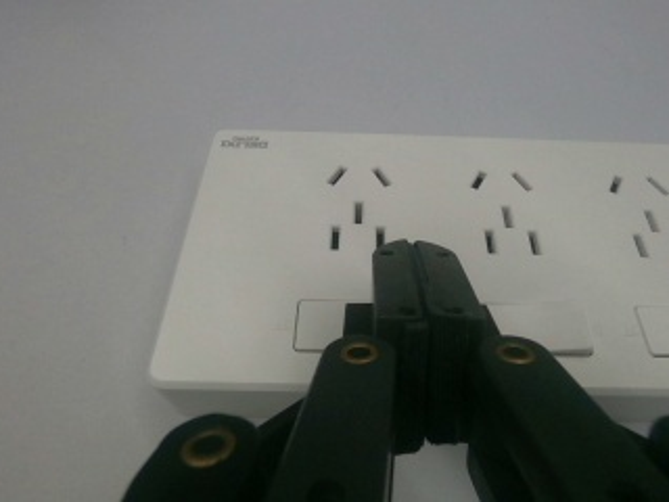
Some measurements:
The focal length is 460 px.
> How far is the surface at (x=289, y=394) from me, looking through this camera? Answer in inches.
around 4.4 inches
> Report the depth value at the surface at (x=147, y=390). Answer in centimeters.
around 13.4 centimeters
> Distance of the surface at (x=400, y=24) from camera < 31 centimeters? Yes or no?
yes
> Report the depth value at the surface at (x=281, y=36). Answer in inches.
around 8.9 inches
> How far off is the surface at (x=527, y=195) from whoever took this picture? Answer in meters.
around 0.140 meters
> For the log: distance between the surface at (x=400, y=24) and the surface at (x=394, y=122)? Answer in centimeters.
around 7.2 centimeters
